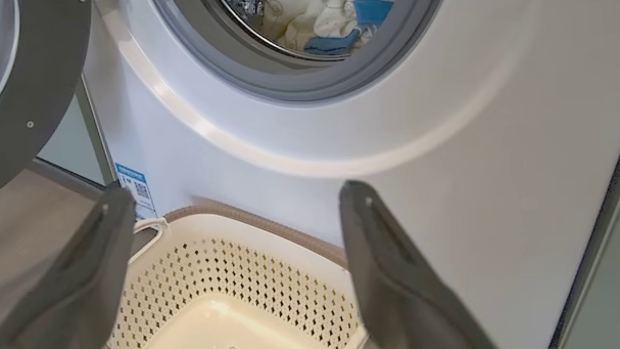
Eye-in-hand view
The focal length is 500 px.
Estimate how far from the lens the washing machine @ (x=508, y=107) is. Measure in centimeters. Number only. Answer: 38.5
At what distance from the camera does the surface at (x=619, y=227) appear? Measure in centimeters. Number only. Answer: 40.1
How far is the washing machine @ (x=508, y=107) to the basket @ (x=242, y=269)? Measure in centimeters. Number only. Answer: 40.4
what depth is the basket @ (x=242, y=269) at
Measure in centimeters. Number only. Answer: 66.4
What's the distance from my viewpoint to the surface at (x=558, y=179)? Measure in centimeters. Number only. Answer: 40.1
Please report the distance between the lens and the surface at (x=38, y=194). Measure in centimeters. Number only. Answer: 94.7
